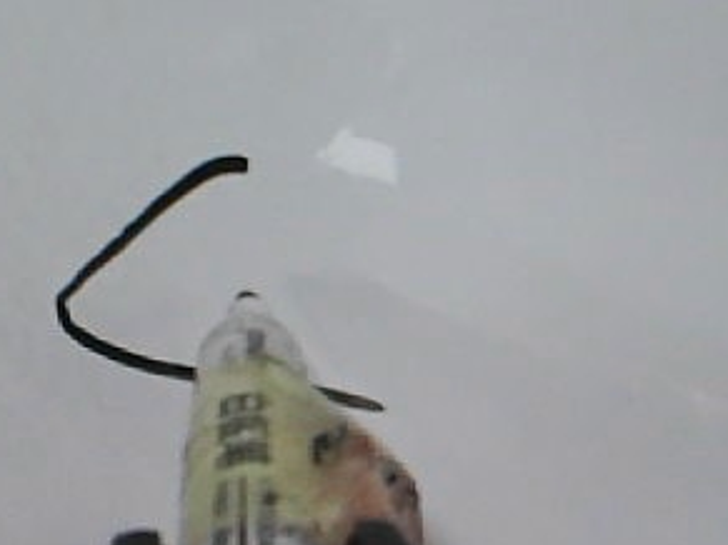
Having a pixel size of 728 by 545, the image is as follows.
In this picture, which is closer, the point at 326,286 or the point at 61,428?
the point at 326,286

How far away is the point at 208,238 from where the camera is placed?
22.5cm

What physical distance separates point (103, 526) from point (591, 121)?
12.1cm

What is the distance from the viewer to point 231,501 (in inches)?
4.30

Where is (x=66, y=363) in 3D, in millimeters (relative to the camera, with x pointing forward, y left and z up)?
(242, 60, -18)

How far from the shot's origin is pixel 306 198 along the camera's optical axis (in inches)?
8.43

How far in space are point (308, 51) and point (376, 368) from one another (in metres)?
0.057

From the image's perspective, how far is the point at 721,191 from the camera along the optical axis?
0.586ft

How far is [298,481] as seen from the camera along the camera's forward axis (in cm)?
11.3

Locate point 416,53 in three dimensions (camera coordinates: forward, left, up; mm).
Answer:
(204, -8, 36)

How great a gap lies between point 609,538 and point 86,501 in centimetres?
10.5

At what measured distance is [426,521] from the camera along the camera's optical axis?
20.1 centimetres

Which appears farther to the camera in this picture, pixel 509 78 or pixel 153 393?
pixel 153 393

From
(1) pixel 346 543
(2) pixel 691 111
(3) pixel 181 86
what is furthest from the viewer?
(3) pixel 181 86

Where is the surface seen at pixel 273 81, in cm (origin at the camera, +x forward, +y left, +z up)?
(21.8, 1.6, 3.4)

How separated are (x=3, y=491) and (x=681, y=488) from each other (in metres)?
0.140

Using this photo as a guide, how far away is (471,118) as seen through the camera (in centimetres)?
19.8

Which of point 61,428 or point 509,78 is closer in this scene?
point 509,78

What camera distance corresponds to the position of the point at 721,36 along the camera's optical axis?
7.07 inches

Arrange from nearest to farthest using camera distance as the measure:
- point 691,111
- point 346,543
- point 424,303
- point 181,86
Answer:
point 346,543 < point 691,111 < point 424,303 < point 181,86

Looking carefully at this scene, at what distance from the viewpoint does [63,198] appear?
0.798 feet

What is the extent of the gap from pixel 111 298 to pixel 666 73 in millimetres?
112
